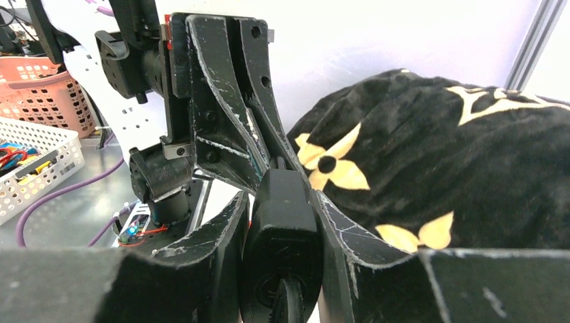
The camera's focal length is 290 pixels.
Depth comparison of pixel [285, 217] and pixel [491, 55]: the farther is pixel [491, 55].
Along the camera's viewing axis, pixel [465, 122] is 39.4 centimetres out.
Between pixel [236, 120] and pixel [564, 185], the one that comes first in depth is pixel [236, 120].
